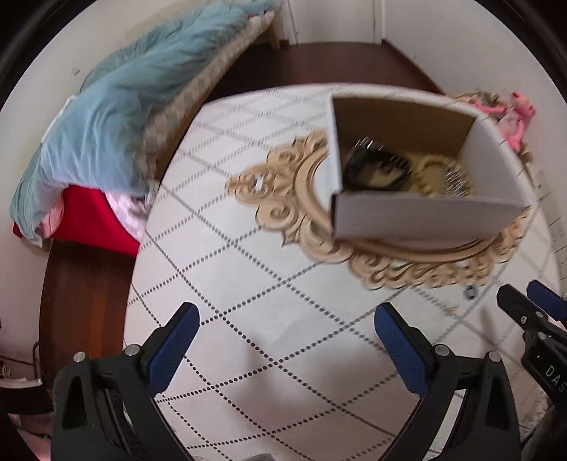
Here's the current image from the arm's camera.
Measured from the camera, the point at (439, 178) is 19 cm away.
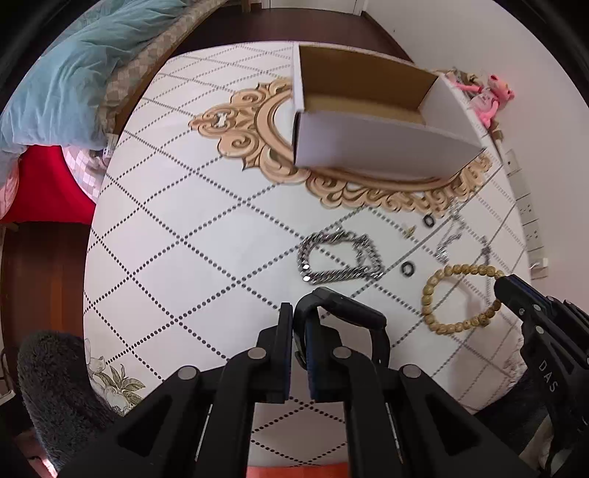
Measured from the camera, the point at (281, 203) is 19 cm away.
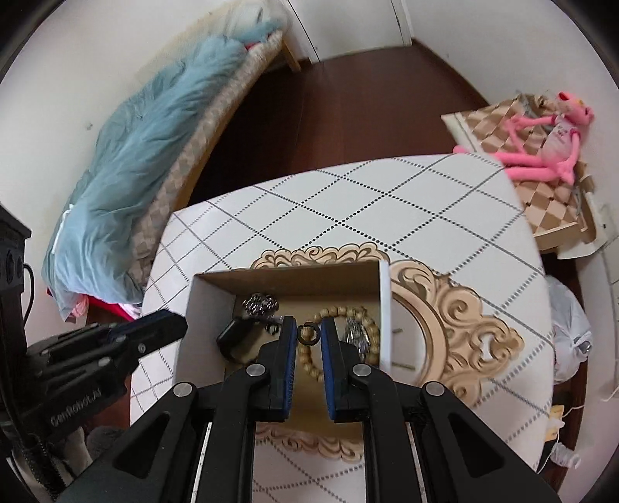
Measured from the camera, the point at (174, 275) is 34 cm away.
